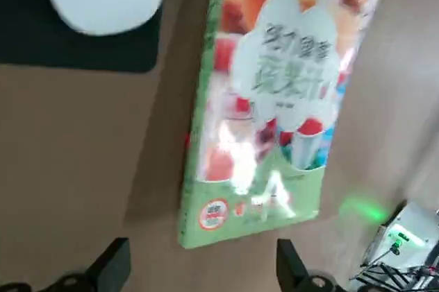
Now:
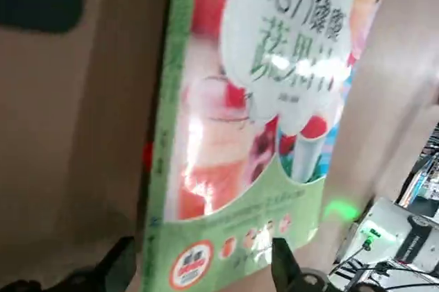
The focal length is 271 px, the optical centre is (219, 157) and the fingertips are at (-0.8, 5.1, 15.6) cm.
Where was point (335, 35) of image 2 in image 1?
[322, 59]
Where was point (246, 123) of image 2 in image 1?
[251, 122]
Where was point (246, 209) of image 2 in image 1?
[253, 182]
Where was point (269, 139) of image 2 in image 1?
[270, 133]
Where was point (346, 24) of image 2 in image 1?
[333, 50]
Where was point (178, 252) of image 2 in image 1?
[204, 202]
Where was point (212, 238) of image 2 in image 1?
[227, 198]
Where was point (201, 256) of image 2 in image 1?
[219, 209]
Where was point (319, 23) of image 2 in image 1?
[306, 53]
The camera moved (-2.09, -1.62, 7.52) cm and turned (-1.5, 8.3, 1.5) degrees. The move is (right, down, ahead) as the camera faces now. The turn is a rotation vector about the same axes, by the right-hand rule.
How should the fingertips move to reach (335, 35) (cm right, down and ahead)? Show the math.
In image 1: (322, 59)
Lens distortion: small
Without the rotation = (322, 59) rotated by (1.5, -8.3, -1.5) degrees = (277, 53)
Disparity in x = 277 − 335 = -58 px
Pixels from centre = 277 − 219 = 58 px
Depth = (focal length × move right − pixels from centre × move ahead) / disparity = (271 × (-2.09) − 58 × 7.52) / (-58) = (-566.39 − 436.16) / (-58) = -1002.55 / (-58) = 17.3 cm
Right of the camera = (x − centre x) × depth / focal length = (335 − 219) × 17.3 / 271 = 7.4 cm
Down from the camera = (y − centre y) × depth / focal length = (35 − 157) × 17.3 / 271 = -7.8 cm
Offset = (right, down, depth) − fingertips = (7.4, -7.8, 17.3) − (-0.8, 5.1, 15.6) = (8.2, -12.9, 1.7) cm
Would closing now pinch that exact spot? no
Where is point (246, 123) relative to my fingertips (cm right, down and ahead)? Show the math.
In image 1: (251, 122)
Lens distortion: small
Without the rotation = (251, 122) rotated by (1.5, -8.3, -1.5) degrees = (211, 115)
Disparity in x = 211 − 246 = -35 px
Pixels from centre = 211 − 219 = -8 px
Depth = (focal length × move right − pixels from centre × move ahead) / disparity = (271 × (-2.09) − (-8) × 7.52) / (-35) = (-566.39 − (-60.16)) / (-35) = -506.23 / (-35) = 14.5 cm
Right of the camera = (x − centre x) × depth / focal length = (246 − 219) × 14.5 / 271 = 1.4 cm
Down from the camera = (y − centre y) × depth / focal length = (123 − 157) × 14.5 / 271 = -1.8 cm
Offset = (right, down, depth) − fingertips = (1.4, -1.8, 14.5) − (-0.8, 5.1, 15.6) = (2.2, -6.9, -1.1) cm
Would closing now pinch that exact spot? no
